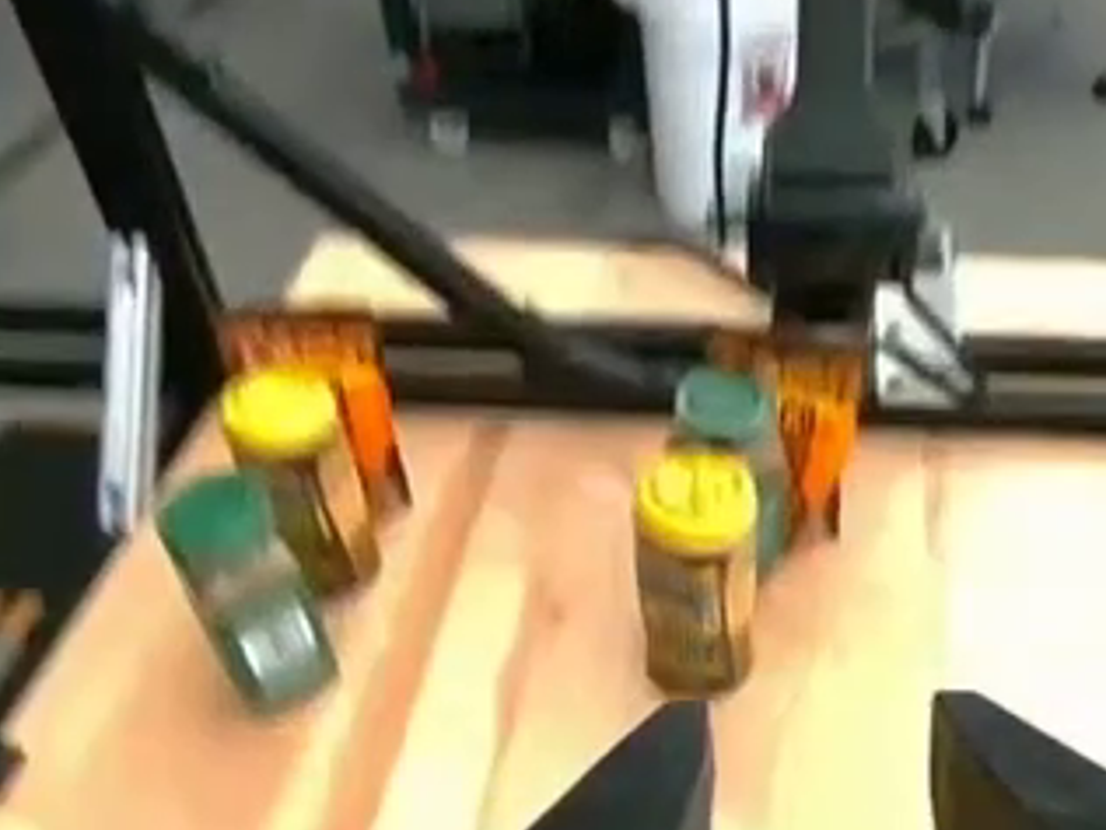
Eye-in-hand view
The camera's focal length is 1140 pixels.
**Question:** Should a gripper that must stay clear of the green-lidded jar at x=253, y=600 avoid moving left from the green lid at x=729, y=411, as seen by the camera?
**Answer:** Yes.

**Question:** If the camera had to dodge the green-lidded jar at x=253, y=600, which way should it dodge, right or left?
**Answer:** Right.

